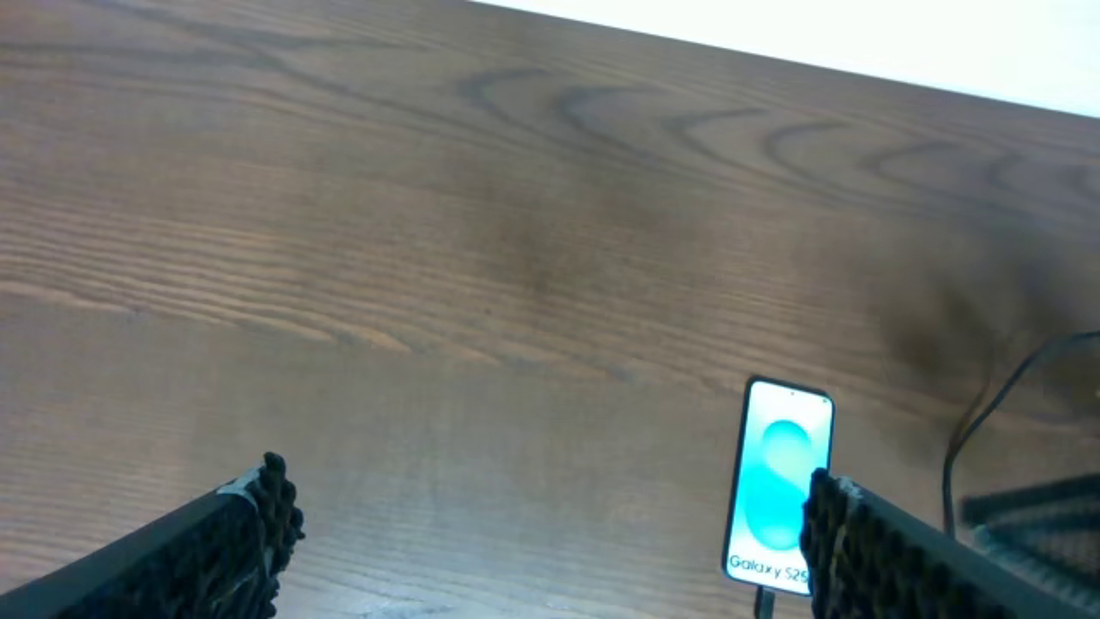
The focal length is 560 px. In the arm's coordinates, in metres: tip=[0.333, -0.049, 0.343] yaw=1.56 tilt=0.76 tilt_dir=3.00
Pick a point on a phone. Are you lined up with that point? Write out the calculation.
Phone: at (784, 444)
Where the gripper would land if lowered vertically: (494, 487)
Gap right in the image ≈ 0.234 m
Gap up in the image ≈ 0.036 m
Image right, in the arm's axes = (cos(yaw), sin(yaw)) = (cos(1.56), sin(1.56)) = (0.011, 1.000)
Image up, in the arm's axes = (-sin(yaw), cos(yaw)) = (-1.000, 0.011)
Move = gap right × image right + gap up × image up = 0.234 × (0.011, 1.000) + 0.036 × (-1.000, 0.011) = (-0.033, 0.234) m
Goal = tip + move = (0.333, -0.049) + (-0.033, 0.234) = (0.300, 0.185) m
Length of the move = √((-0.033)² + 0.234²) = 0.236 m
Lined up (within 0.02 m)? 0.236 ≥ 0.02, so no
